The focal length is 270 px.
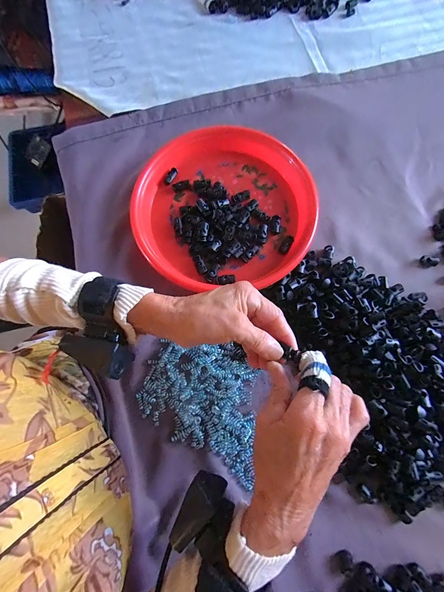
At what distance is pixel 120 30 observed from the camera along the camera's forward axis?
50.5cm

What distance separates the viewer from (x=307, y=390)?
213 millimetres

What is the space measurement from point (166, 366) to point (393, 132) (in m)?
0.502

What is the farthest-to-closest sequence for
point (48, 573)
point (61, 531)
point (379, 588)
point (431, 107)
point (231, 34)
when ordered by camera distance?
point (231, 34) → point (431, 107) → point (379, 588) → point (61, 531) → point (48, 573)

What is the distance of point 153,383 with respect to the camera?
0.343m

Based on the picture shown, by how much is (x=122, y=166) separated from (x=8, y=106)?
2.246ft

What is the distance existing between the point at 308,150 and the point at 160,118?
0.246 meters

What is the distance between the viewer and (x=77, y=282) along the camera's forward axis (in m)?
0.255

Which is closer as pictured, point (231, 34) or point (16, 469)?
point (16, 469)

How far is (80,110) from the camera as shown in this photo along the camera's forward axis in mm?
457

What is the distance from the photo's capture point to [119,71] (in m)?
0.479

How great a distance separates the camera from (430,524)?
30.0 centimetres

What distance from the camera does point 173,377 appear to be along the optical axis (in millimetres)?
344

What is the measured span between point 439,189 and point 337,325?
0.283 metres

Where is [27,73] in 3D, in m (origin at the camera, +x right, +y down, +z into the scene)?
(-0.548, -0.625, 0.765)

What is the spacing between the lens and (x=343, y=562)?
29.6 centimetres

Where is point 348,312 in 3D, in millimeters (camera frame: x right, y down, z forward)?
(155, 20, 329)

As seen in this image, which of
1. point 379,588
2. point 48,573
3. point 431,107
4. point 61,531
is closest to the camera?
point 48,573

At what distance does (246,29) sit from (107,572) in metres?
0.770

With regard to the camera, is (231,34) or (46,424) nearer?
(46,424)

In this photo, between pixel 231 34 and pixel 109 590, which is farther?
pixel 231 34

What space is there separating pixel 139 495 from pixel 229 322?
0.812 feet

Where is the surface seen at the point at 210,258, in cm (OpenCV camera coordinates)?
(-1.6, -5.2, 37.5)
